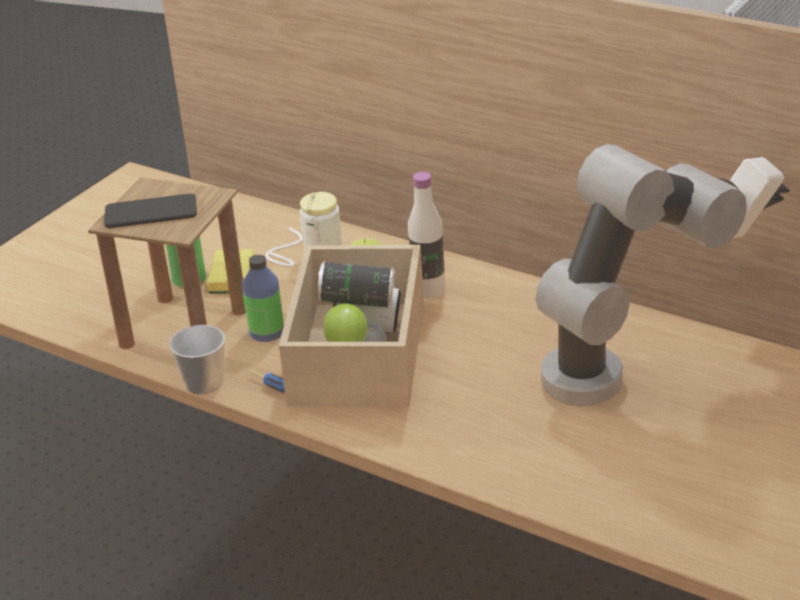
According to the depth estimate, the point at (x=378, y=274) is 2.48 m from the camera.
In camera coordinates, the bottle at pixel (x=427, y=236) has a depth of 2.61 m.
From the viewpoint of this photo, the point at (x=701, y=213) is 2.28 m away.
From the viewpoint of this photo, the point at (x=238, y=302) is 2.66 m away.
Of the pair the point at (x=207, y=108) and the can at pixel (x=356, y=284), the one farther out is the point at (x=207, y=108).
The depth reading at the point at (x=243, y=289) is 2.56 m.
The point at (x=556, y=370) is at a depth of 2.42 m.
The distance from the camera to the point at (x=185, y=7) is 3.13 m.
